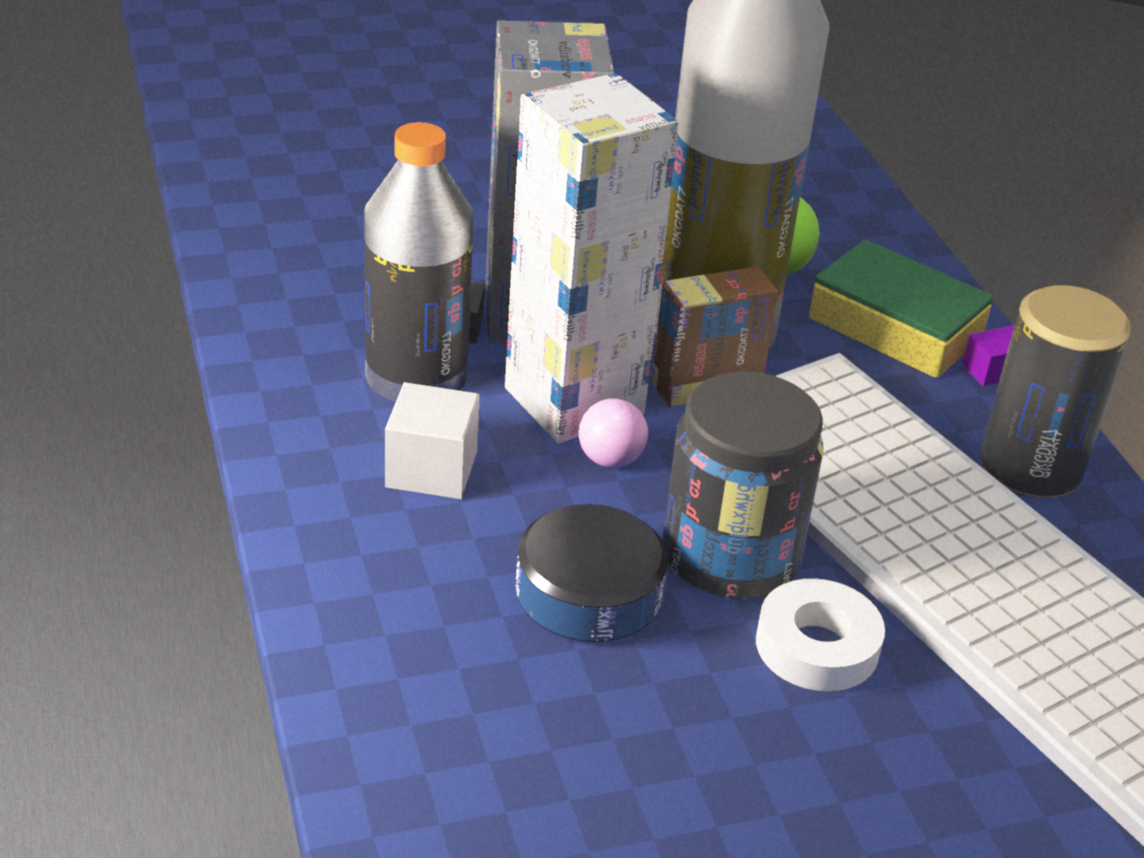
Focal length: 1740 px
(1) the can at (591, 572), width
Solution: 8.3 cm
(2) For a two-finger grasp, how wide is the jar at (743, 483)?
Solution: 8.0 cm
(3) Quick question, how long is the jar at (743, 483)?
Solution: 12.9 cm
